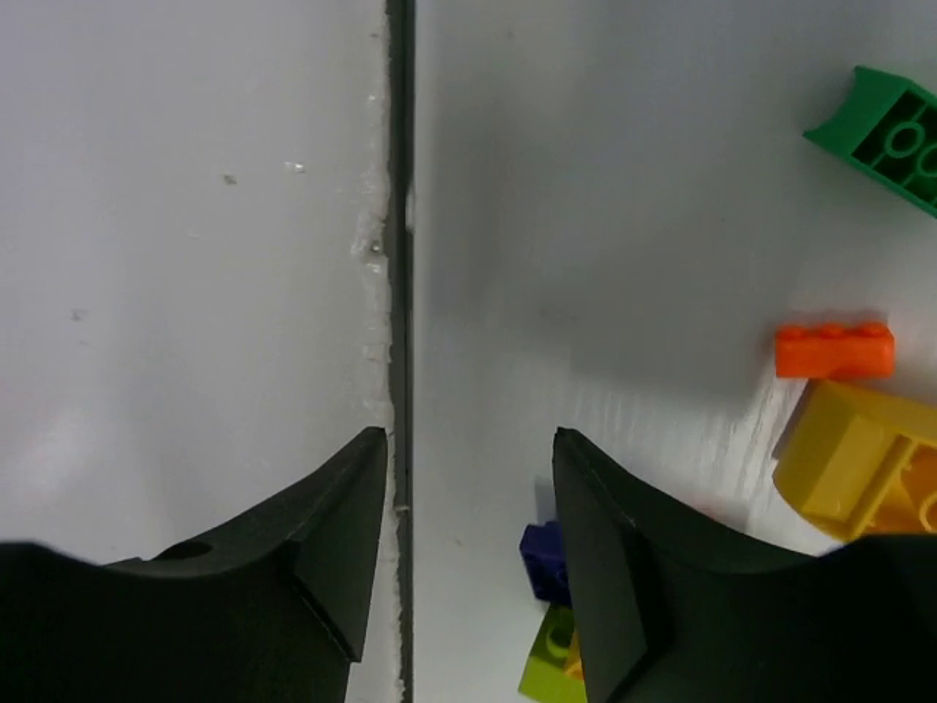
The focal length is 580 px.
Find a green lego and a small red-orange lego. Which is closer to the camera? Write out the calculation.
Green lego: pixel (883, 131), depth ≈ 10.9 cm
Small red-orange lego: pixel (827, 350), depth ≈ 13.3 cm
Comparison: 10.9 < 13.3
Answer: green lego
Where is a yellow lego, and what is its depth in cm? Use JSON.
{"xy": [857, 467], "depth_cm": 12.6}
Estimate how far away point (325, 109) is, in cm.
16.1
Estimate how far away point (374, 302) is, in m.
0.180
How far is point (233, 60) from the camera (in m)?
0.166
